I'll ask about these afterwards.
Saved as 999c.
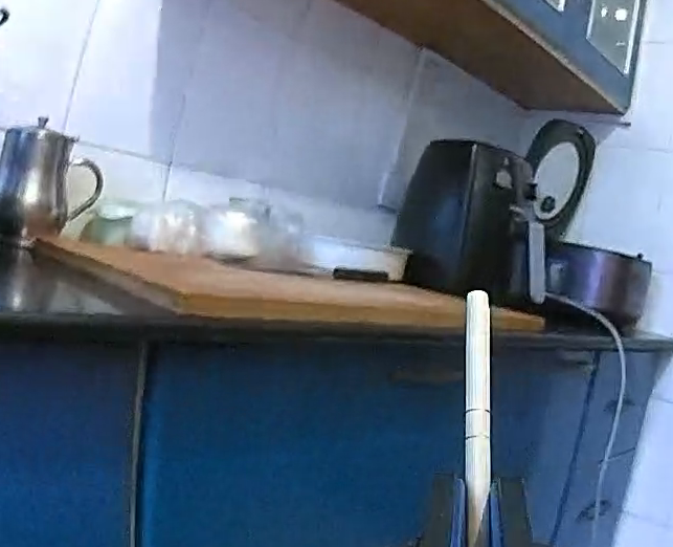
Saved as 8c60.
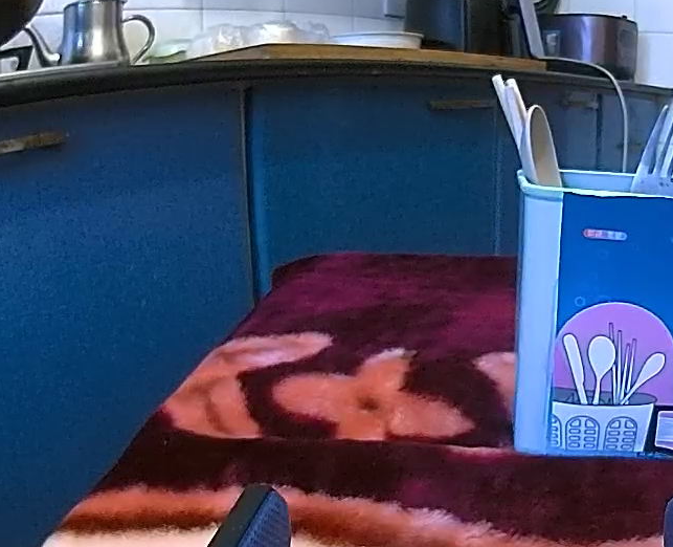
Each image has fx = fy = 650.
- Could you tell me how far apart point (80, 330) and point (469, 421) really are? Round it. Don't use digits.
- forty-one centimetres
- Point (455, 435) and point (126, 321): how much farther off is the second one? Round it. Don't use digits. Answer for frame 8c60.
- thirty-one centimetres
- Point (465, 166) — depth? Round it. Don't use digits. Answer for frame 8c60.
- ninety-four centimetres
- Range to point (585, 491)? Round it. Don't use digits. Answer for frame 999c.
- one hundred seventeen centimetres
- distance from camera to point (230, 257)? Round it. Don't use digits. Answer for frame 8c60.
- sixty-eight centimetres
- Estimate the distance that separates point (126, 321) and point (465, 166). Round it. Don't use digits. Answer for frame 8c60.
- fifty-six centimetres
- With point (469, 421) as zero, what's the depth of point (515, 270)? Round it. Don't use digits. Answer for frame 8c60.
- twenty-two centimetres
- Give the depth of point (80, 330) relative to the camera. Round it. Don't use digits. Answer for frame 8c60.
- fifty-seven centimetres
